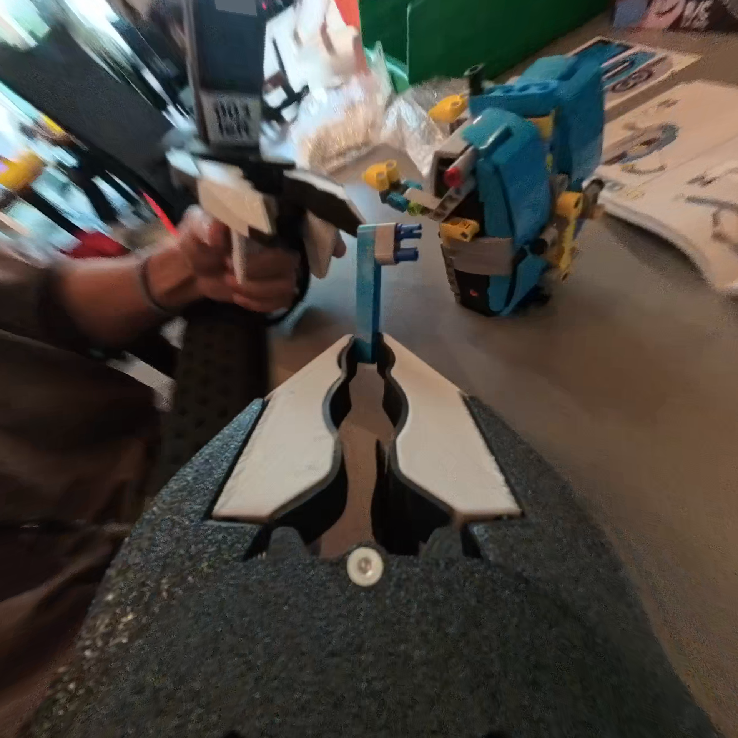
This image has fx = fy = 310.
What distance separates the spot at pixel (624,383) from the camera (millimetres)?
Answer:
Roughly 168 millimetres from the viewpoint.
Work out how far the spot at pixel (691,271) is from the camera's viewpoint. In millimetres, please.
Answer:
It's 184 millimetres away.
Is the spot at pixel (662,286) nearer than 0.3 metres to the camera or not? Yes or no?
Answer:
yes
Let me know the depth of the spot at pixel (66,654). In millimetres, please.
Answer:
Roughly 228 millimetres.
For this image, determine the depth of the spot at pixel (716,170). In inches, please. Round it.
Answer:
The spot at pixel (716,170) sits about 8 inches away.
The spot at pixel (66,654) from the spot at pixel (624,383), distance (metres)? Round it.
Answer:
Estimated: 0.42 metres.
